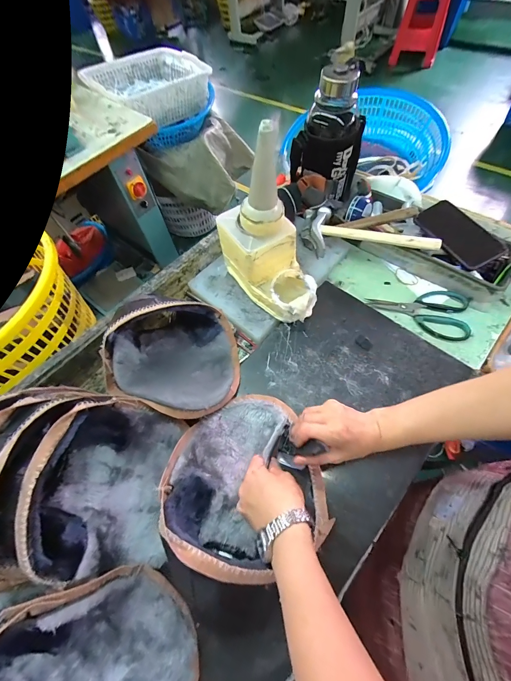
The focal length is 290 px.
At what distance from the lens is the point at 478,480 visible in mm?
400

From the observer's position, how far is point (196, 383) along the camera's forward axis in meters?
0.45

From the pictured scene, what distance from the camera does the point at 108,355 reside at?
430 mm

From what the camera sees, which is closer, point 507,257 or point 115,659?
point 115,659

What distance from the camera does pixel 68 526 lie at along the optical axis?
33.8 centimetres

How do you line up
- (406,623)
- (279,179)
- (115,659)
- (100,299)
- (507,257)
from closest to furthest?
(115,659), (406,623), (507,257), (279,179), (100,299)

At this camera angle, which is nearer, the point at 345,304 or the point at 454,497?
the point at 454,497

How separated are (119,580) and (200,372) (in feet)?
0.90

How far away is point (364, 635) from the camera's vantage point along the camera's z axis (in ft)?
1.50

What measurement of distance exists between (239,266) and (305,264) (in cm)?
15.2

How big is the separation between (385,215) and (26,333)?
76.4 centimetres

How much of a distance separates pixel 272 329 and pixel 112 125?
103.0 centimetres

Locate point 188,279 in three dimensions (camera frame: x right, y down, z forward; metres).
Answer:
(-0.140, -0.127, 0.602)

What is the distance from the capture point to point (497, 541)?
0.28 meters

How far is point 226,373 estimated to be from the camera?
482 mm

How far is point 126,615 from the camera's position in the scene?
324 mm

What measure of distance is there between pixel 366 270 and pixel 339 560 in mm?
512

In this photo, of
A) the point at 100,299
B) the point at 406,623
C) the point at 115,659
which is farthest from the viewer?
the point at 100,299

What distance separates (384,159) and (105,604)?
132.2cm

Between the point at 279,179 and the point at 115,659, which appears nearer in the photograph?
the point at 115,659

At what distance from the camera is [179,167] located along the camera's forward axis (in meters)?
1.27

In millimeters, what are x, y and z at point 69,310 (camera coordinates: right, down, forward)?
(-447, -73, 693)

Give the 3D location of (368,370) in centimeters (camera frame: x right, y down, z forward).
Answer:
(18.9, 5.1, 48.2)
